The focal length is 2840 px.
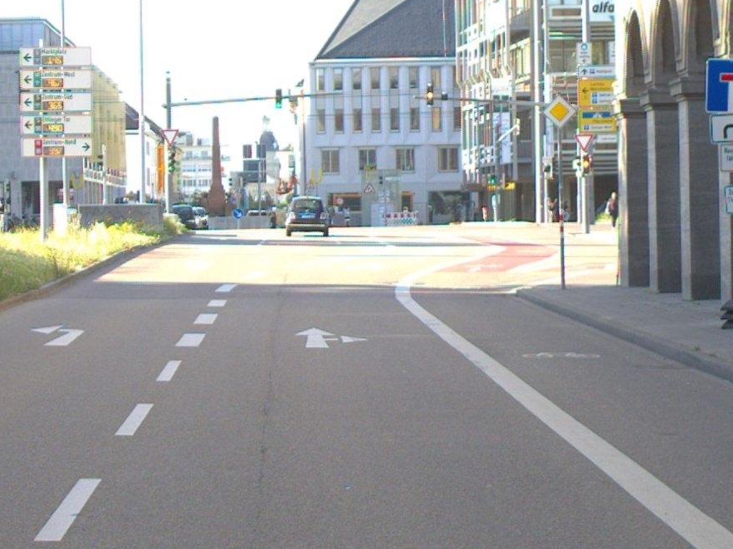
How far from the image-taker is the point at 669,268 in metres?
46.7

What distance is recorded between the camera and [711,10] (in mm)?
39326

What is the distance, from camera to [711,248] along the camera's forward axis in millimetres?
39952

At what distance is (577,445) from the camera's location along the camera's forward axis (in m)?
18.4

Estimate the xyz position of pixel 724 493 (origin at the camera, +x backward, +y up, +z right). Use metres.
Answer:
(-15.37, -1.17, 1.92)

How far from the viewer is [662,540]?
13176 mm

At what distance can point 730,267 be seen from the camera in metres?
39.6

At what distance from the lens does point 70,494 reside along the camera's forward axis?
15.0 meters

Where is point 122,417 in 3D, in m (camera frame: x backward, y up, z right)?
(-20.23, -1.01, -1.74)

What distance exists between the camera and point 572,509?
47.6 feet

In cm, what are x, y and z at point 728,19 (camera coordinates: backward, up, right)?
(-3928, 349, 499)

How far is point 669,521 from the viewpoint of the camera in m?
14.0
